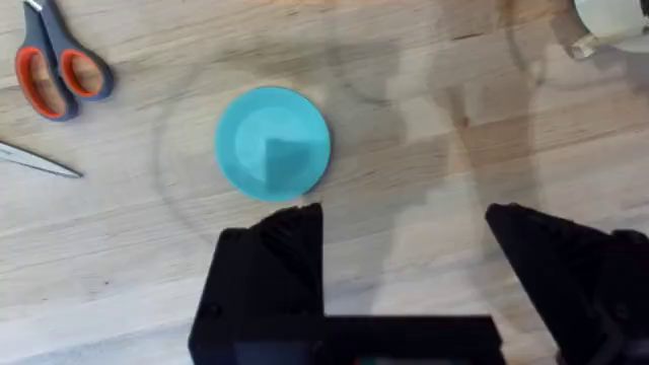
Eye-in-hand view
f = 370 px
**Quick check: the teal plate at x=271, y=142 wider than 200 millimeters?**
no

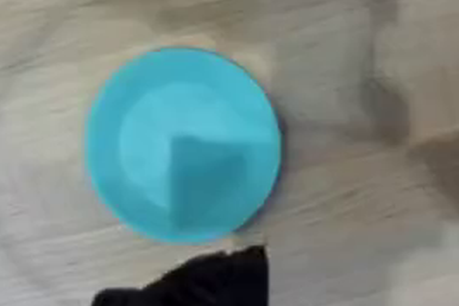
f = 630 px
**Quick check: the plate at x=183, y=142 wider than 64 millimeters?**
yes

